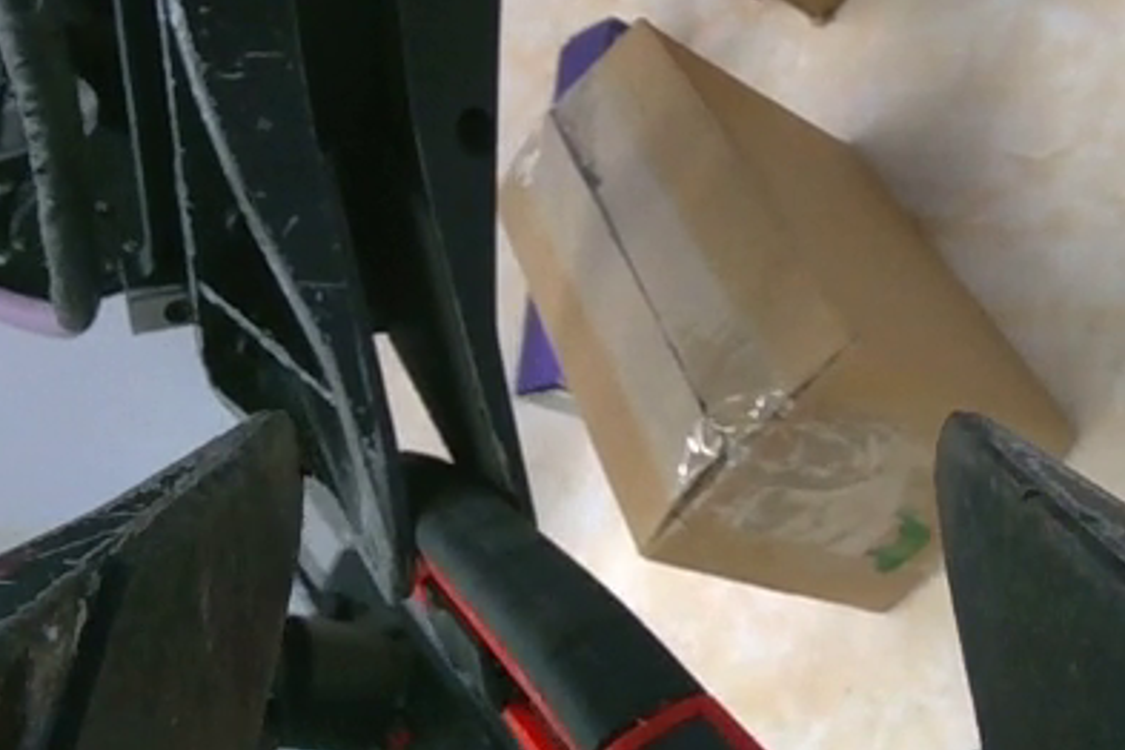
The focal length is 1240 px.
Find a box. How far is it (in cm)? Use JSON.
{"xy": [777, 342], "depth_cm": 33.9}
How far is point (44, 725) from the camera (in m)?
0.082
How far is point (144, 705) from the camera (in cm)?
9.8
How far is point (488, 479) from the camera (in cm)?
22.5
